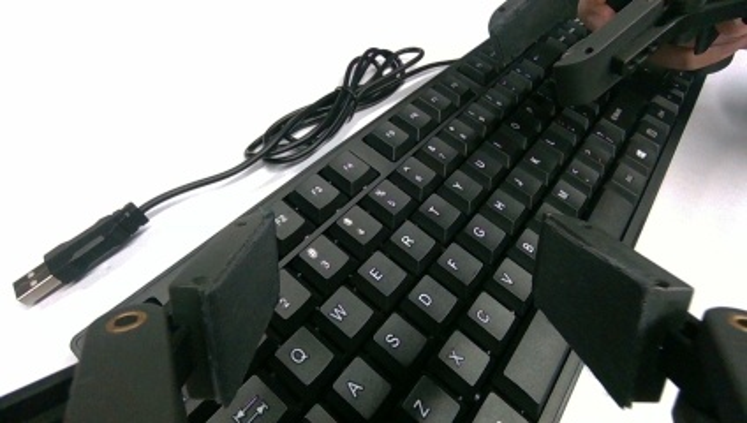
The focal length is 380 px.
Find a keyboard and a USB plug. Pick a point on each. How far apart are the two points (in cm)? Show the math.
Keyboard: pixel (411, 339), depth ~ 12.5 cm
USB plug: pixel (76, 256), depth ~ 13.6 cm
Offset in the image plane ~ 12.2 cm
Depth offset = 13.6 - 12.5 = 1.1 cm
Total distance = sqrt(offset in the image plane**2 + depth offset**2) = sqrt(12.2**2 + 1.1**2) = 12.2 cm
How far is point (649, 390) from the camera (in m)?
0.067
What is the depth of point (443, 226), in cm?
15.2
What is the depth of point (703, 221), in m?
0.204
